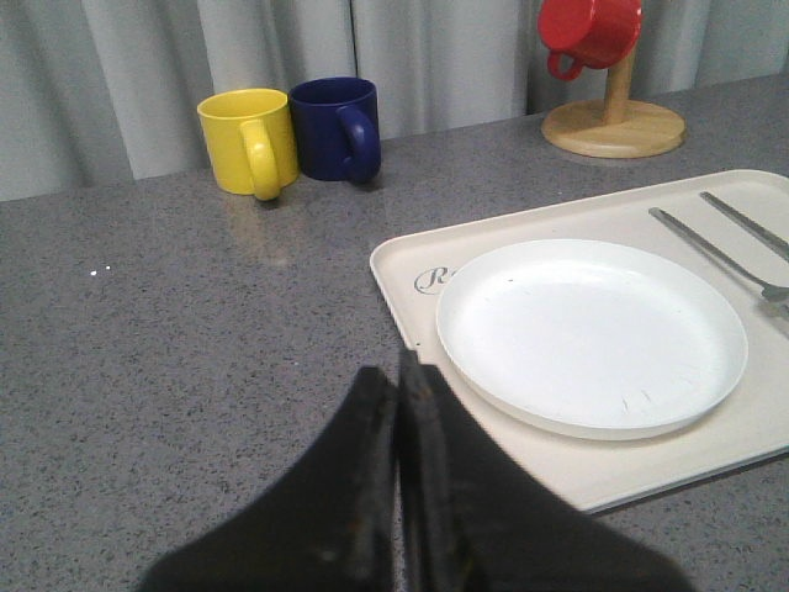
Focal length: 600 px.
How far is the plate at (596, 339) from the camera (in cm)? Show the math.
True size: about 18.3 cm
Edge pixels: (436, 323), (745, 354)
Size in the image = sqrt((745 - 436)^2 + (354 - 323)^2) = 311 px
Distance = focal length * true size / size in the image = 600 * 18.3 / 311 = 35.3 cm
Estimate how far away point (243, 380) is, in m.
0.385
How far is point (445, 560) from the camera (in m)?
0.070
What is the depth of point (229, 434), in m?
0.348
